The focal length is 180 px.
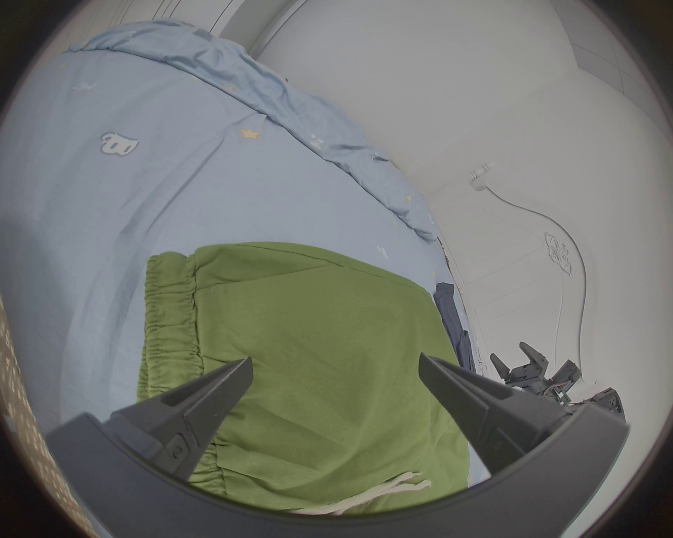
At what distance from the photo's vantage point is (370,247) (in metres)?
0.321

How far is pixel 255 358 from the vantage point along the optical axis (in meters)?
0.104

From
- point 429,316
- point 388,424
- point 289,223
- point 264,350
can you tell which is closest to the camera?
point 264,350

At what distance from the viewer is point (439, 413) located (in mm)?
198

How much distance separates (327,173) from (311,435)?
396 mm

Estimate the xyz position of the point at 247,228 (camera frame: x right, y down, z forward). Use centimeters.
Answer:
(-8.4, -3.9, 16.1)

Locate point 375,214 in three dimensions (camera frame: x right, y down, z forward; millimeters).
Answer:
(95, -135, 429)

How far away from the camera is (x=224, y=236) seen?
0.141m

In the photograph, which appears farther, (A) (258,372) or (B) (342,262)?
(B) (342,262)

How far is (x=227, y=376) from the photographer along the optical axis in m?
0.063

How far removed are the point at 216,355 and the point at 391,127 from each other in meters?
1.622

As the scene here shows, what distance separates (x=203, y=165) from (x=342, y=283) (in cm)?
20.1

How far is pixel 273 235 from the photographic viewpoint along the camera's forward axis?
180 mm

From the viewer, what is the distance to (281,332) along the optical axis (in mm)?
126

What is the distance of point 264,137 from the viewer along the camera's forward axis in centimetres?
25.0

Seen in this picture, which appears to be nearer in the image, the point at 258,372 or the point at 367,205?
the point at 258,372

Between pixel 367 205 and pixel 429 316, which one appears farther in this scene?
pixel 367 205

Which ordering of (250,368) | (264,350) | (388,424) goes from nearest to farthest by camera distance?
(250,368), (264,350), (388,424)

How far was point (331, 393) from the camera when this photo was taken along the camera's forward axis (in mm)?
124

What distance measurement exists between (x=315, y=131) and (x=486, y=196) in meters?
1.066

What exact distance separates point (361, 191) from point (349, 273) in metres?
0.299

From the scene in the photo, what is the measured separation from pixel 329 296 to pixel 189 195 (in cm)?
16.3

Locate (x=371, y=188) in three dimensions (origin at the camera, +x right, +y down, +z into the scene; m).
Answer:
(0.098, -0.227, 0.477)
